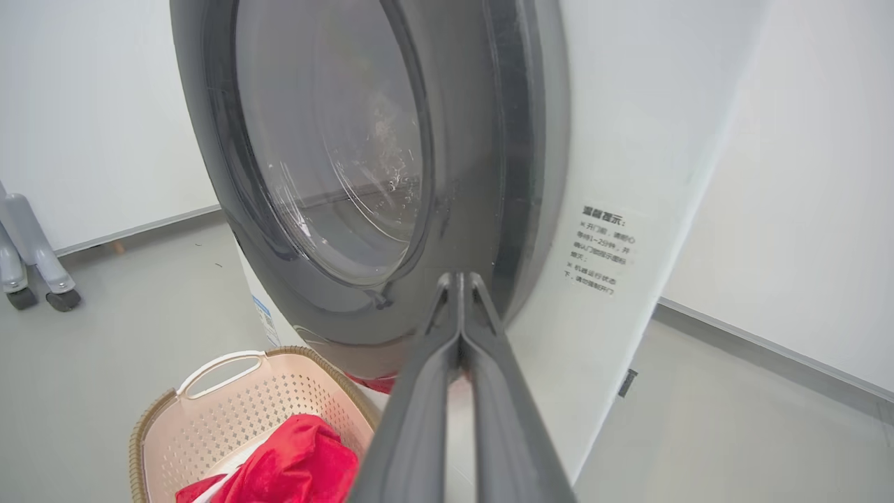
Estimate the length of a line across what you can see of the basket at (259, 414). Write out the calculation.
Real size ≈ 25.5 cm
Edge pixels: (130, 442), (361, 393)
Size in the image = √((361 - 130)² + (442 - 393)²) = 236 px
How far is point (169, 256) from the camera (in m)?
0.92
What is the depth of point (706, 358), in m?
0.69
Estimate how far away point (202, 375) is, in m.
0.43
